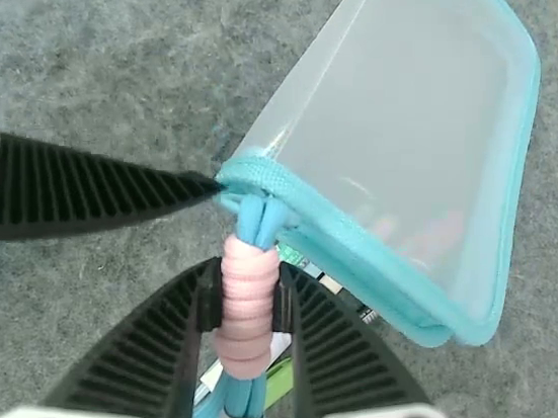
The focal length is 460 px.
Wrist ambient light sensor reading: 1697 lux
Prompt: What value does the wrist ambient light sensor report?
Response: 1697 lux

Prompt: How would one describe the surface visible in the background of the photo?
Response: A mottled grey surface

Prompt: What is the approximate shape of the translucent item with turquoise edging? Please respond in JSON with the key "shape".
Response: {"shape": "rounded rectangle"}

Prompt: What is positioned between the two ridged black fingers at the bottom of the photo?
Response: A pink and blue cord pull

Prompt: Which has the larger distance to the camera, the surface at (326, 320) or the surface at (214, 213)? Reply in plain English.
Response: My answer is the surface at (214, 213).

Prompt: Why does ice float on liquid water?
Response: Ice floats because it is less dense than liquid water.

